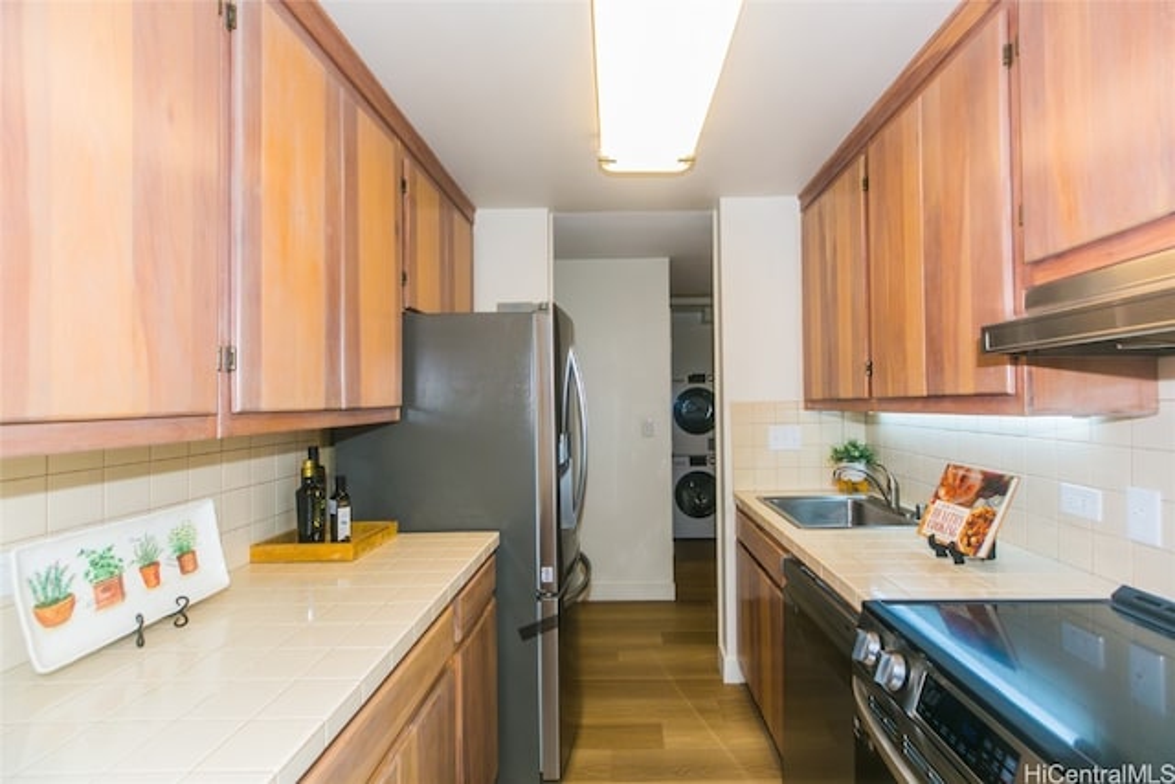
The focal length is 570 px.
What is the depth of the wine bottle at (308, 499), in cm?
176.8
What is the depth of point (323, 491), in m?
1.793
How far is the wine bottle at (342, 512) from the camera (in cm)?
175.7
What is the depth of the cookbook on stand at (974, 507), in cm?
160.9
